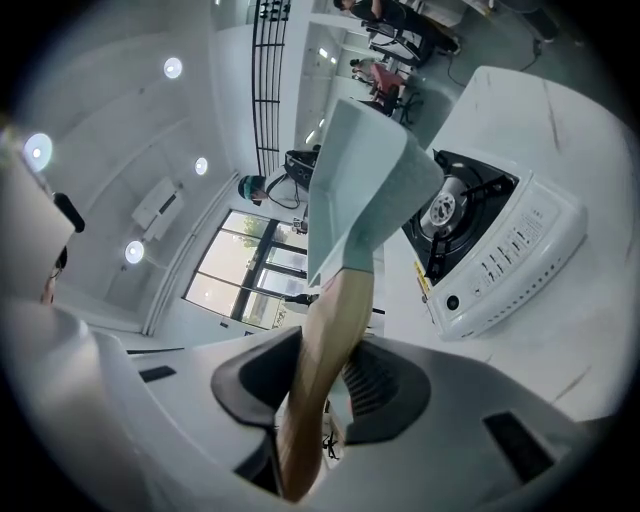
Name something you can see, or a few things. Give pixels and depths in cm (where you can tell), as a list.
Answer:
- pan [365,185]
- stove [495,245]
- handle [322,365]: 6.8 cm

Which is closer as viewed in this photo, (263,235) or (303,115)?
(303,115)

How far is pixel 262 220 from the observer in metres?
5.093

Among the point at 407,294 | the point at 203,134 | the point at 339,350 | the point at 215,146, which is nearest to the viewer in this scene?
the point at 339,350

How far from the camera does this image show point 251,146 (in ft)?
12.912

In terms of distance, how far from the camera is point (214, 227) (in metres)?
4.493

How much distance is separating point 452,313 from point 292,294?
4203 mm

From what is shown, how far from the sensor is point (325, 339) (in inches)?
2.74

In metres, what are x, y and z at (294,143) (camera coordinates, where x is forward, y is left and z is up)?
(3.769, 0.753, 3.143)

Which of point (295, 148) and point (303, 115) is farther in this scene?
point (295, 148)

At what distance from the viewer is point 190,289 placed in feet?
11.677

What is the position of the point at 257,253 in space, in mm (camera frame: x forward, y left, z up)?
(4481, 1964, -43)

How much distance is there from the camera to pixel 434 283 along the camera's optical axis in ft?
0.772

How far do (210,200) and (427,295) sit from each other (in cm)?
595.5

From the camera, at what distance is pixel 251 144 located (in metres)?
3.873

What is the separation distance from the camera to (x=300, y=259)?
4660 mm

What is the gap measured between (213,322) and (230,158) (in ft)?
17.278

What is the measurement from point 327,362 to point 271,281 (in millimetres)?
4430
